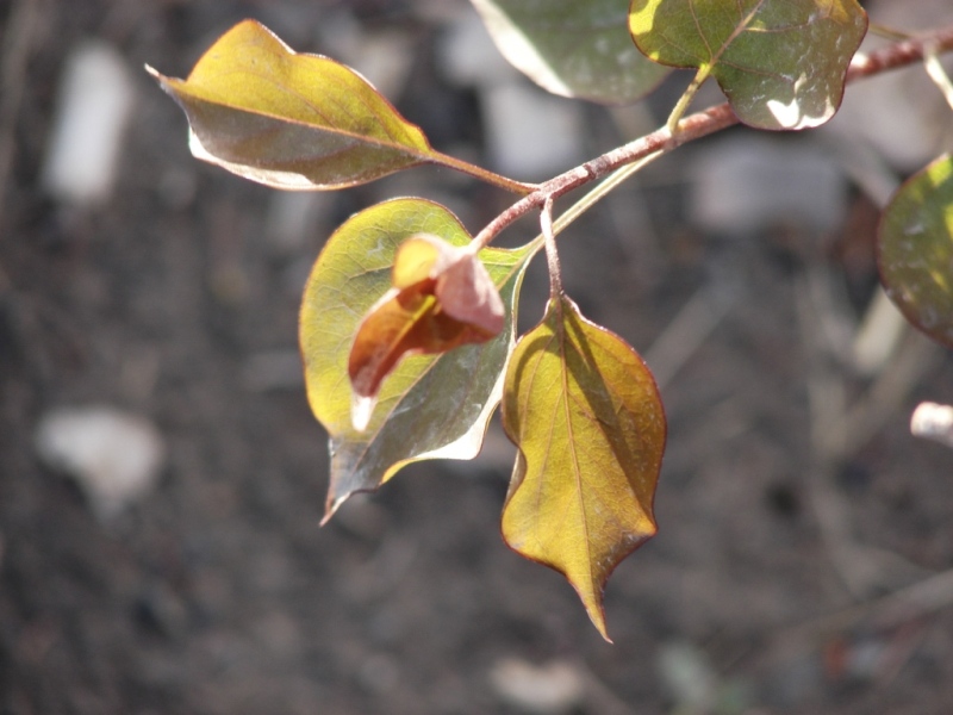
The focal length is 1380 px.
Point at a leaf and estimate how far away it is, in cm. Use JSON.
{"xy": [581, 449], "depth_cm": 22.5}
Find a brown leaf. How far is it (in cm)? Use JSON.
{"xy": [422, 315], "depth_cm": 19.9}
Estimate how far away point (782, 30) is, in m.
0.223
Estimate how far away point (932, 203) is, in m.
0.247
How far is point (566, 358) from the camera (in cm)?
22.4
